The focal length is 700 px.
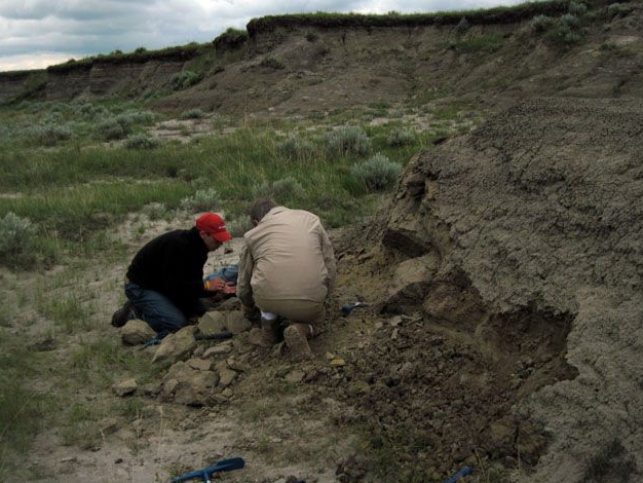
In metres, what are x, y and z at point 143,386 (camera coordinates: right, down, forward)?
(-1.30, 1.06, 5.07)

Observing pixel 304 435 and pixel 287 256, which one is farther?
pixel 287 256

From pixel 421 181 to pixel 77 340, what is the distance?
131 inches

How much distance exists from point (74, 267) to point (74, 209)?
195 centimetres

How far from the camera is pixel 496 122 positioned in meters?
6.33

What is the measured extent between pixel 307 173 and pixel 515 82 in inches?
455

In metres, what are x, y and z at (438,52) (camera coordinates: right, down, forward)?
(4.12, -6.66, 25.24)

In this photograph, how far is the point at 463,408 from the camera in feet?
13.7

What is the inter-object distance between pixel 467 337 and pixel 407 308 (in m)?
0.78

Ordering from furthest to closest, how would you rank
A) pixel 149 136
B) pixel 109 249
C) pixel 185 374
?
pixel 149 136 > pixel 109 249 > pixel 185 374

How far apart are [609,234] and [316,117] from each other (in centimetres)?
1578

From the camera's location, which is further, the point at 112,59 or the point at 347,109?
the point at 112,59

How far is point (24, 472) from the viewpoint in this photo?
3774 millimetres

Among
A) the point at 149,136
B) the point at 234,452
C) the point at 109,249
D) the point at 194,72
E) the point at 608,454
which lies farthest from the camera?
the point at 194,72

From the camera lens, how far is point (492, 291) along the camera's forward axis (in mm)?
4772

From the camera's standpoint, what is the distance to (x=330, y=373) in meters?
4.89

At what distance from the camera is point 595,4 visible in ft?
73.9

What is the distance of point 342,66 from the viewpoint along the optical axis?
25564 mm

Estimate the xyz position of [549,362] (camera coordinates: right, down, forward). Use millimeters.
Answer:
(1360, 722, 4206)

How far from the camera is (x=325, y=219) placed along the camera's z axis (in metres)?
9.07

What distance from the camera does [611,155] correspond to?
5.14 meters

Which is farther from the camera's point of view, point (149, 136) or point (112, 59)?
point (112, 59)

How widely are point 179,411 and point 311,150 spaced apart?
8.29 meters
